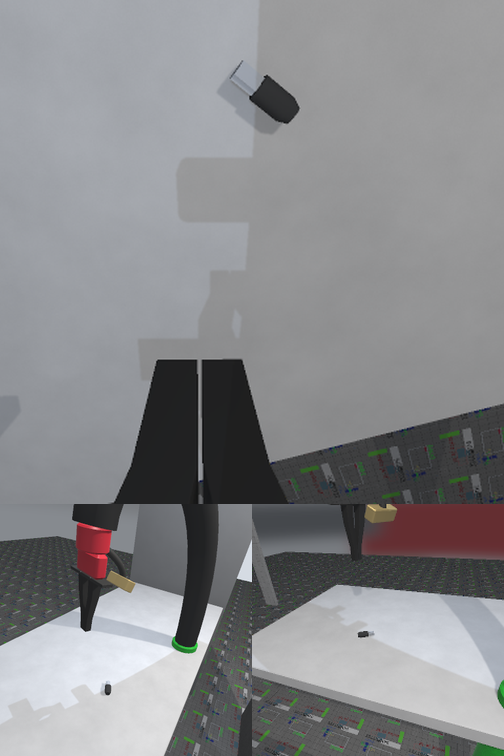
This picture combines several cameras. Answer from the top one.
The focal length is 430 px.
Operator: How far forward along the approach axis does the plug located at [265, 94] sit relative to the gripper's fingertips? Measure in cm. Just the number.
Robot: 16.2
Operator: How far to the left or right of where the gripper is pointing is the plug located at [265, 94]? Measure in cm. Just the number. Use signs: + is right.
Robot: 3.7
